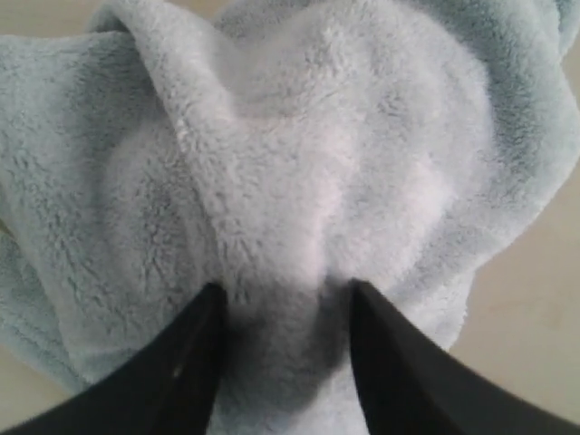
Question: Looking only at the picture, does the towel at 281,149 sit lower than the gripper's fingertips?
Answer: No

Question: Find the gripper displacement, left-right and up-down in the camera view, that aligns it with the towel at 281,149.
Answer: Left by 0.1 cm; up by 4.4 cm

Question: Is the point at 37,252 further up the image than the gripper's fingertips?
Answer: Yes

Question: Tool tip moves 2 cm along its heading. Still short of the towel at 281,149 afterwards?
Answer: No

